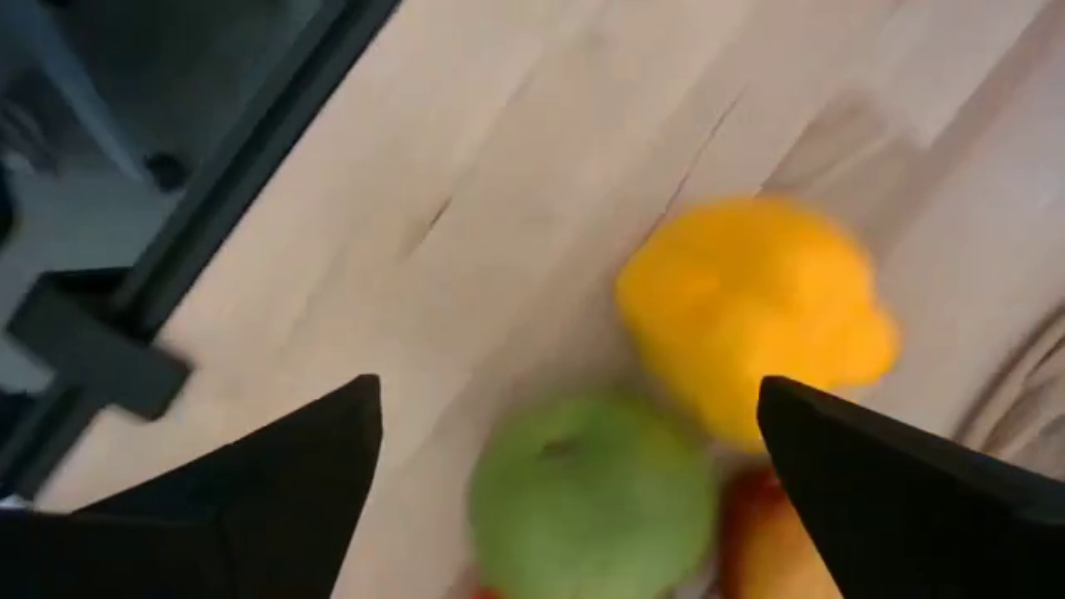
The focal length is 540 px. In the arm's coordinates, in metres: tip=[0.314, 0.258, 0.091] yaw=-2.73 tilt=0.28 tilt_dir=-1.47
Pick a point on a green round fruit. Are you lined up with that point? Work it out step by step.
Green round fruit: pixel (593, 490)
Spot straight below the gripper: (532, 330)
Offset right in the image ≈ 0.012 m
Offset up in the image ≈ -0.039 m
Image right, in the arm's axes = (cos(yaw), sin(yaw)) = (cos(-2.73), sin(-2.73)) = (-0.916, -0.400)
Image up, in the arm's axes = (-sin(yaw), cos(yaw)) = (0.400, -0.916)
Move = offset right × image right + offset up × image up = 0.012 × (-0.916, -0.400) + (-0.039) × (0.400, -0.916) = (-0.027, 0.031) m
Goal = tip + move = (0.314, 0.258) + (-0.027, 0.031) = (0.287, 0.289) m
Distance to move = √((-0.027)² + 0.031²) = 0.041 m
Lined up (within 0.02 m)? 0.041 ≥ 0.02, so no
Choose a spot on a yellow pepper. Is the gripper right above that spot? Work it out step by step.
Yellow pepper: pixel (757, 316)
Spot straight below the gripper: (532, 330)
Offset right in the image ≈ 0.057 m
Offset up in the image ≈ 0.012 m
Image right, in the arm's axes = (cos(yaw), sin(yaw)) = (cos(-2.73), sin(-2.73)) = (-0.916, -0.400)
Image up, in the arm's axes = (-sin(yaw), cos(yaw)) = (0.400, -0.916)
Move = offset right × image right + offset up × image up = 0.057 × (-0.916, -0.400) + 0.012 × (0.400, -0.916) = (-0.047, -0.034) m
Goal = tip + move = (0.314, 0.258) + (-0.047, -0.034) = (0.267, 0.224) m
Distance to move = √((-0.047)² + (-0.034)²) = 0.058 m
Lined up (within 0.02 m)? 0.058 ≥ 0.02, so no
